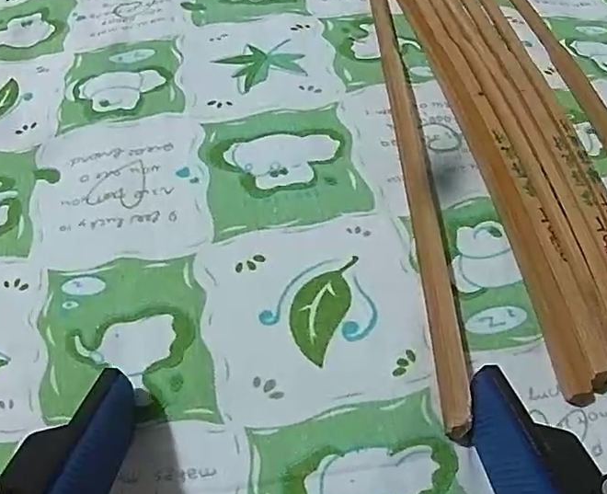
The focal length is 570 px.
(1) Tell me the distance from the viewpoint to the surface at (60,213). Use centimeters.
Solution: Approx. 14.9 cm.
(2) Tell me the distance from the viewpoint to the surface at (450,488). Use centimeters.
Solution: Approx. 10.8 cm.
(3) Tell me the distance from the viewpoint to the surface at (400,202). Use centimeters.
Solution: Approx. 15.3 cm.
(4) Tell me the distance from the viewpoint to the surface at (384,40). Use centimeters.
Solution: Approx. 19.3 cm.
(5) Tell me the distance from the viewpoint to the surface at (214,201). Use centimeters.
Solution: Approx. 15.2 cm.
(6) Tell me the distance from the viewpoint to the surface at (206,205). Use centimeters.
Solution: Approx. 15.1 cm.
